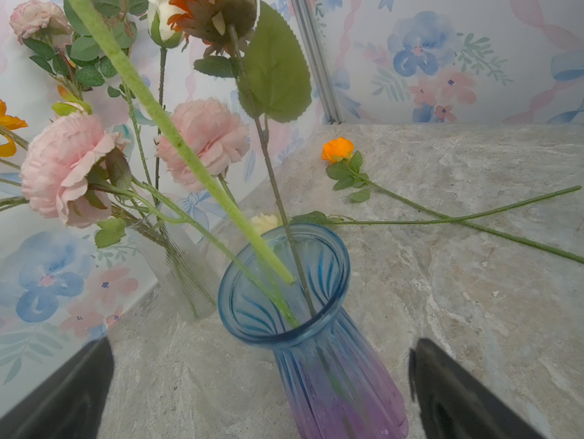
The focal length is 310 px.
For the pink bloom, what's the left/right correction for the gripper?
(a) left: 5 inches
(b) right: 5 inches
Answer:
a
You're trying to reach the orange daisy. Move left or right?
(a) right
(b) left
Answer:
b
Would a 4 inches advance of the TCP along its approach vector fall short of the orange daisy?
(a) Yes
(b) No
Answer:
a
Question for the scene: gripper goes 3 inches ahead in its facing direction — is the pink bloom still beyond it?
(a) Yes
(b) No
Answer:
a
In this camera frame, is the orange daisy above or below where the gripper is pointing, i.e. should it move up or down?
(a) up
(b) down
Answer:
a
